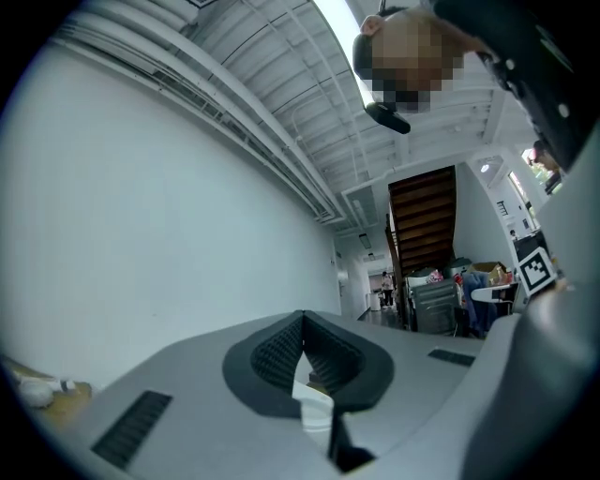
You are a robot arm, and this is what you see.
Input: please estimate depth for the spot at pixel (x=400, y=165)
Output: approx. 162.0 centimetres
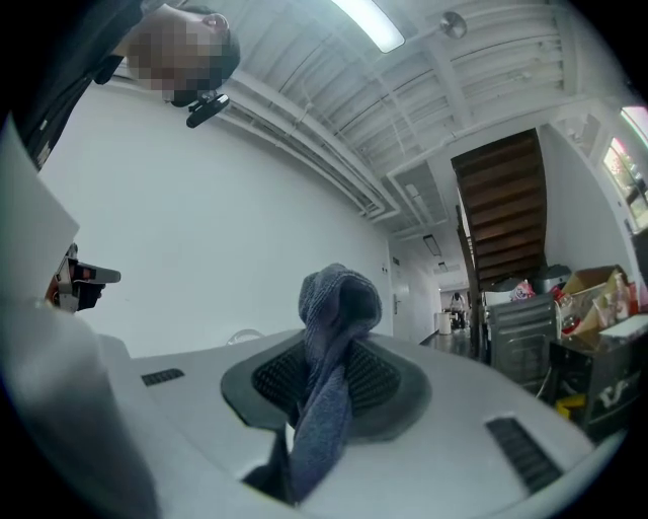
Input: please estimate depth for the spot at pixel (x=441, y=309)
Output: approx. 446.0 centimetres
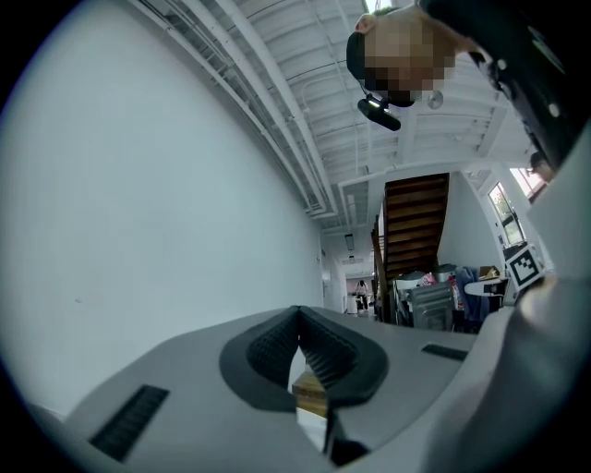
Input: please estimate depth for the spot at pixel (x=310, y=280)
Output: approx. 200.3 centimetres
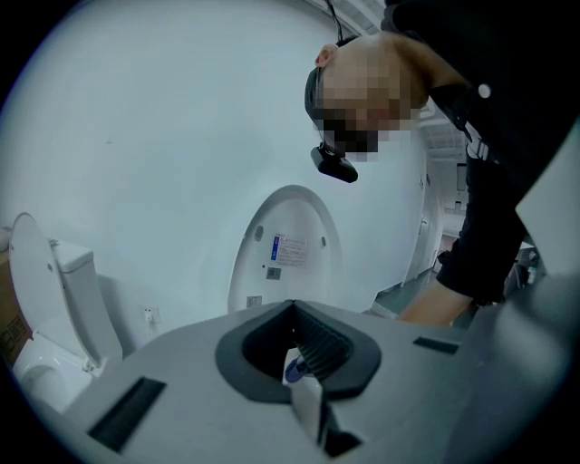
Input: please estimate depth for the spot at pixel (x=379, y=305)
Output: approx. 108.8 centimetres
